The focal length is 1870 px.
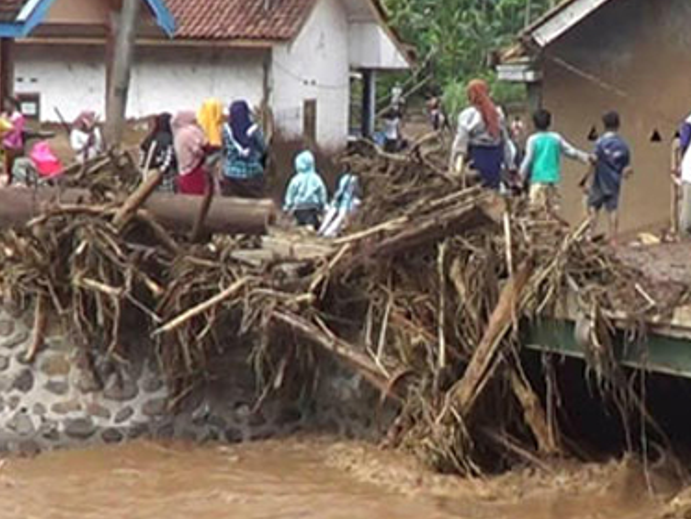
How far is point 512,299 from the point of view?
13725 mm

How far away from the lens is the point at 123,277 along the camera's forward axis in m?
15.2

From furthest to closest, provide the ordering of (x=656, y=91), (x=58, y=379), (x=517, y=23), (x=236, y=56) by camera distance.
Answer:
(x=517, y=23)
(x=236, y=56)
(x=656, y=91)
(x=58, y=379)

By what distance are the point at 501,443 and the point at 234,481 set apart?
211 cm

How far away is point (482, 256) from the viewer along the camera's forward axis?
14045 millimetres

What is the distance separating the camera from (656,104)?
19875 mm

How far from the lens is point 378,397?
50.6 feet

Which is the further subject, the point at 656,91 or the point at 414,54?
the point at 414,54

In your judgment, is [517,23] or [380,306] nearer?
[380,306]

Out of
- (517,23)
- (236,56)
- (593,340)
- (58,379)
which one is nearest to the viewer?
(593,340)

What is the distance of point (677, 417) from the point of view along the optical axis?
49.3ft

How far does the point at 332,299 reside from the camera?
15234 millimetres

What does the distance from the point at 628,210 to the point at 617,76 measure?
146 centimetres

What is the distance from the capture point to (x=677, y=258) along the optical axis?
50.6ft

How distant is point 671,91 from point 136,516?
8.61 m

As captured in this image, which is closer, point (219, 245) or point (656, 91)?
point (219, 245)

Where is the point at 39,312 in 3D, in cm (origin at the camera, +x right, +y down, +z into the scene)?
(-249, 43, 1535)

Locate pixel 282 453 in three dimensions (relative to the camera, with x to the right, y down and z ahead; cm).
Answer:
(-52, 161, 1553)

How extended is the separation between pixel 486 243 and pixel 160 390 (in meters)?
3.32

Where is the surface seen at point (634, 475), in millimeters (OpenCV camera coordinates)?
(2182, 1631, 14016)

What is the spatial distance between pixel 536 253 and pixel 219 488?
309cm

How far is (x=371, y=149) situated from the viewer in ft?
61.5

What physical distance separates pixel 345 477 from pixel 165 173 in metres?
3.95
